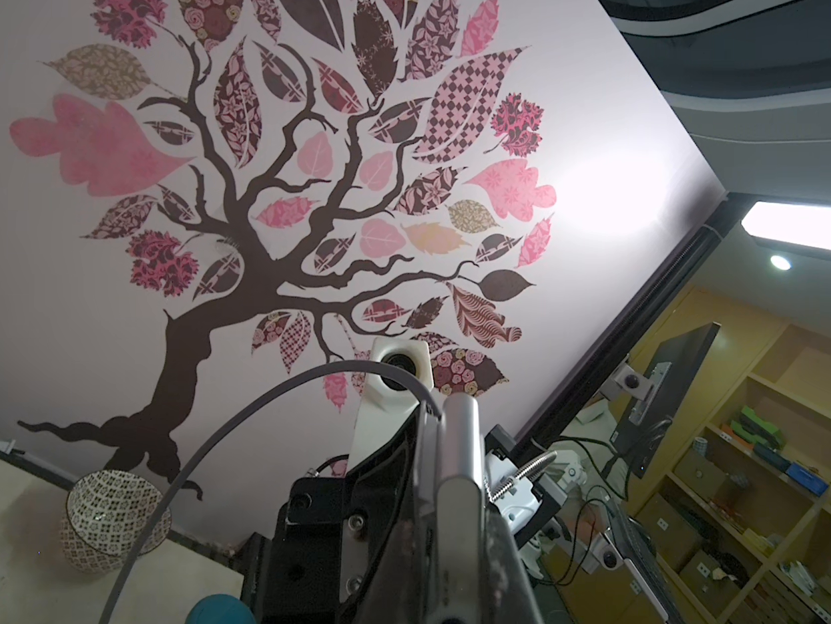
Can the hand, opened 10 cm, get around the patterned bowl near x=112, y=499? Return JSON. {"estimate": true}
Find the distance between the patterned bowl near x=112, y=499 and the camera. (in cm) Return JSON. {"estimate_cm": 53.1}
